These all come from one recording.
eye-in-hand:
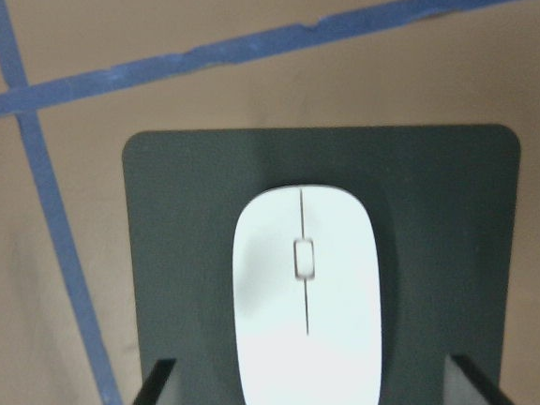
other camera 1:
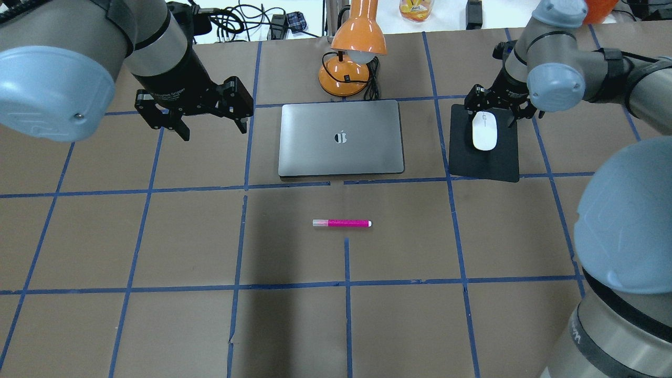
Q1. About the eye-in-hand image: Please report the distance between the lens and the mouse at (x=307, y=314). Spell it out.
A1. Eighteen centimetres.

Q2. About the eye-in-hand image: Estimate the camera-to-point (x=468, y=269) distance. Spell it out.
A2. Nineteen centimetres.

